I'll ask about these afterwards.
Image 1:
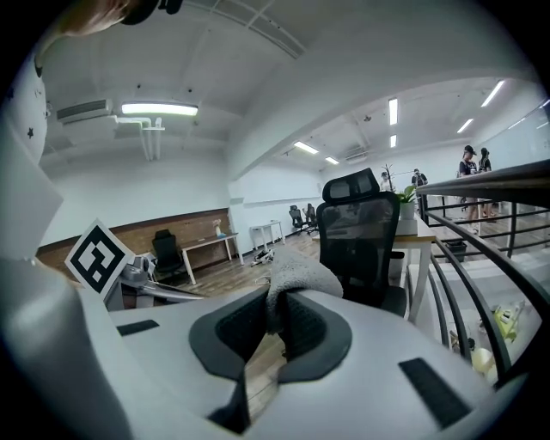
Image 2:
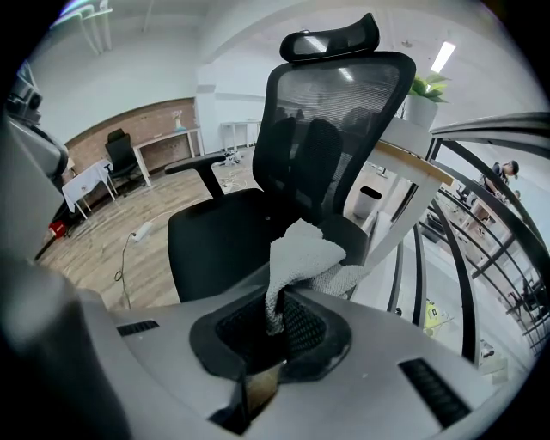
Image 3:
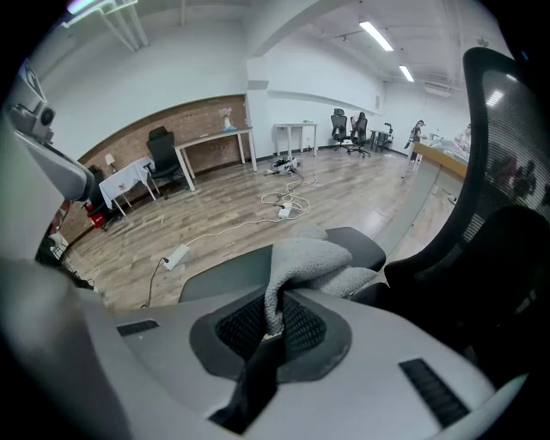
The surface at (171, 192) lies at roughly 1.9 m from the camera.
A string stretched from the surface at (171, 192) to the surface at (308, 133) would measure 3.4 m.
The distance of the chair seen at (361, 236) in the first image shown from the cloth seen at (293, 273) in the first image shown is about 0.7 m.
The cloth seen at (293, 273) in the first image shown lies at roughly 0.1 m from the camera.
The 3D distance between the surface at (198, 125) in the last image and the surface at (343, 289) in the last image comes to 2.9 m.
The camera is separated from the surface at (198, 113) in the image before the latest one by 2.0 m.
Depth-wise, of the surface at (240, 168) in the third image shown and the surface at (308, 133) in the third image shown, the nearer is the surface at (240, 168) in the third image shown.
